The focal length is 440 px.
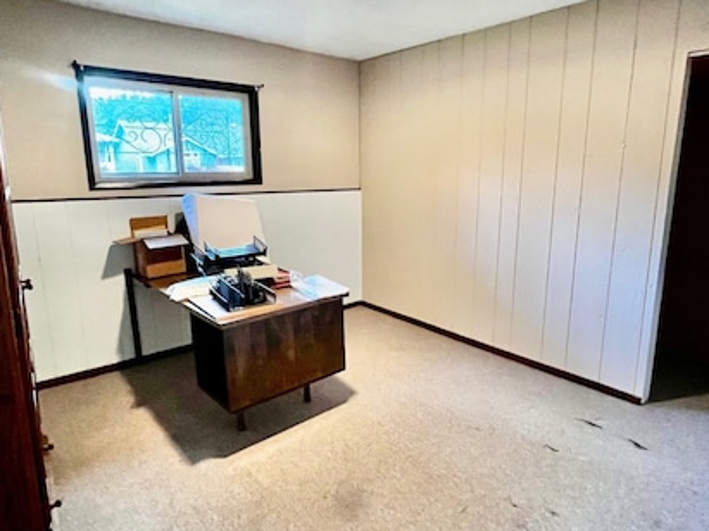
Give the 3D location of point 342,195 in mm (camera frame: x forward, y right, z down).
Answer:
(4262, -105, -684)

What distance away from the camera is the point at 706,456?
6.94ft

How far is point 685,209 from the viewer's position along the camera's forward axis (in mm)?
3141

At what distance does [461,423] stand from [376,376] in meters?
0.75

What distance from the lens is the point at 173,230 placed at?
326 cm

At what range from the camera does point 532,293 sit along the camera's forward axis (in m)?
3.07

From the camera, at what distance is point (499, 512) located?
1.81m

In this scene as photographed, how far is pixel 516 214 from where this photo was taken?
3088mm

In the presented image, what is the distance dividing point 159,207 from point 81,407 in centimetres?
137

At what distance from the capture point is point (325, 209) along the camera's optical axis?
415 centimetres

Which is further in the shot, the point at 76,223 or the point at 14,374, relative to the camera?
the point at 76,223

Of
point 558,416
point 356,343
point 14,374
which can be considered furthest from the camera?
point 356,343

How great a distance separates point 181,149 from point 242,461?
2.29 m

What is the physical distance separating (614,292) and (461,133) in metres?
1.60

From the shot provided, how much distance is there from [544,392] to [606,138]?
5.31 ft

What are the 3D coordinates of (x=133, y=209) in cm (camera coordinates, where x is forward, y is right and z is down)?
(311, -151, -39)

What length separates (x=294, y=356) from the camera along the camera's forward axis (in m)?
2.46

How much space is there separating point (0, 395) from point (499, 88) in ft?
10.3

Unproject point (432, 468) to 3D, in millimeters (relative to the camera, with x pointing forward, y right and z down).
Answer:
(2106, 378, 967)

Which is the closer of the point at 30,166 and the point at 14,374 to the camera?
the point at 14,374

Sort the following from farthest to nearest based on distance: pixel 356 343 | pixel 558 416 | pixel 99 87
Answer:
pixel 356 343, pixel 99 87, pixel 558 416

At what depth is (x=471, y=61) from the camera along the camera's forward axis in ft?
10.5

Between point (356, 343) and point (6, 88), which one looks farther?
point (356, 343)
